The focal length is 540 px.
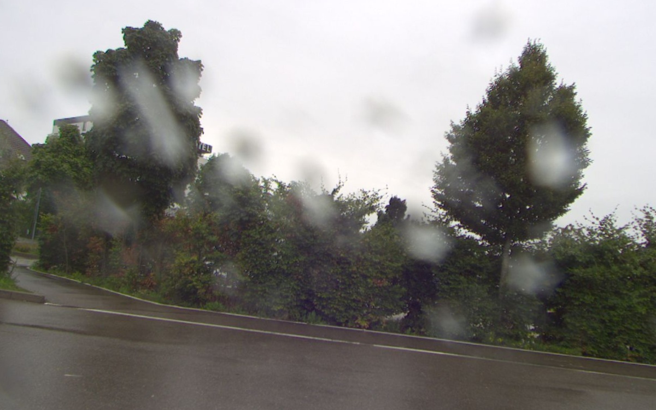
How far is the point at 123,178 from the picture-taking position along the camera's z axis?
45.7ft

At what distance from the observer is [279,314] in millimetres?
11196

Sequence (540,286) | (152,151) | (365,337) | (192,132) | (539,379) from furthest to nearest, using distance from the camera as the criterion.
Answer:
1. (192,132)
2. (152,151)
3. (540,286)
4. (365,337)
5. (539,379)

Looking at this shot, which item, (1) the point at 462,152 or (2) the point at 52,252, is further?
(2) the point at 52,252

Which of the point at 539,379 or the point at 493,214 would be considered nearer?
the point at 539,379

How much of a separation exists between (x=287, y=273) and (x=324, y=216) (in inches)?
55.2

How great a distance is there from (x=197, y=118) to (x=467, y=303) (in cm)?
876

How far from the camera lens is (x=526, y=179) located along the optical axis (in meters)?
11.1

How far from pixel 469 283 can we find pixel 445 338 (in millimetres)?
1260

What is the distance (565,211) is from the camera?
11649mm

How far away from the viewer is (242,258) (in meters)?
11.2

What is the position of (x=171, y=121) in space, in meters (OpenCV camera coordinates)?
(-4.11, -2.10, 14.43)

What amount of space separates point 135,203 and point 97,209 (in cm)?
228

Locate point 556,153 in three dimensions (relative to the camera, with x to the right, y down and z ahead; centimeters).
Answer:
(473, -100, 1127)

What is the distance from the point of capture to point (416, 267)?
11.7 metres

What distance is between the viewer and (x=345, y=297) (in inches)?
442

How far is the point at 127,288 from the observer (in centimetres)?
1263

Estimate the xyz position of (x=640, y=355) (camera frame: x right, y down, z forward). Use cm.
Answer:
(665, 306, 1121)

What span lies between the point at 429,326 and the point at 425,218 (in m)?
2.23

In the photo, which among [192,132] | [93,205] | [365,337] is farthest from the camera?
[93,205]

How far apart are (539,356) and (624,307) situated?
7.25 feet

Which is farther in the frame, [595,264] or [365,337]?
[595,264]

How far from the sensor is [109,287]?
510 inches
